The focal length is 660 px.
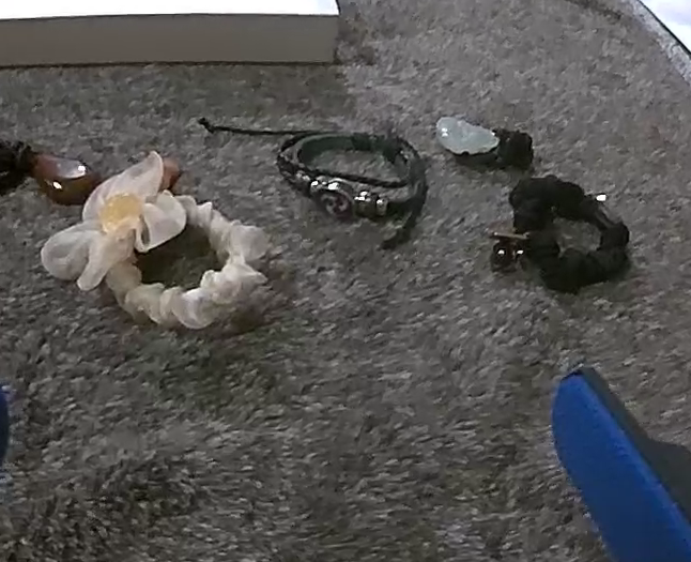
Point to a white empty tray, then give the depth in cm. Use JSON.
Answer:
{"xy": [83, 41], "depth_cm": 33.4}

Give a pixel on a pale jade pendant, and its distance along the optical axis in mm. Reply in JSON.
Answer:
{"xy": [474, 142], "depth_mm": 339}

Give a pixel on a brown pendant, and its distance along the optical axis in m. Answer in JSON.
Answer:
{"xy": [40, 168], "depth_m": 0.279}

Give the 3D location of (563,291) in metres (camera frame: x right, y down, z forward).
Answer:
(0.097, 0.007, 0.283)

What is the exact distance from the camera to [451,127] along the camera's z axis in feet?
1.139

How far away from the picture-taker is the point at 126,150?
0.997 ft

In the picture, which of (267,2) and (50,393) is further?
(267,2)

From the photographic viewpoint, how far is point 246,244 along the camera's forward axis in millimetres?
242

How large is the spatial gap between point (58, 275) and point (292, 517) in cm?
13.0

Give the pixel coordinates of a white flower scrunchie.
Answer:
[158, 253]

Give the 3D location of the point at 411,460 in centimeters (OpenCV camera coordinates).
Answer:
(2.3, 6.2, 22.0)

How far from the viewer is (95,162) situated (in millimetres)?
295

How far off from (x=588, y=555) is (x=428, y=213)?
0.168 meters

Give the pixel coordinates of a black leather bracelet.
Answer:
(355,180)

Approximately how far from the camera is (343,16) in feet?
1.395

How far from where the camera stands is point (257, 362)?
9.37 inches

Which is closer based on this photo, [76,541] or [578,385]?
[578,385]

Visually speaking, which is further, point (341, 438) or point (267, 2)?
point (267, 2)

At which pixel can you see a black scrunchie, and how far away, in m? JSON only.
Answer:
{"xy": [570, 232], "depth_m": 0.308}

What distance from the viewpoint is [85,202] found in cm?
27.8

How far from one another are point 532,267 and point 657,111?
0.660 ft

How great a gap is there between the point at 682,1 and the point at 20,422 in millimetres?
1522

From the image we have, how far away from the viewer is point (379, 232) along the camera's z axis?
0.292 m
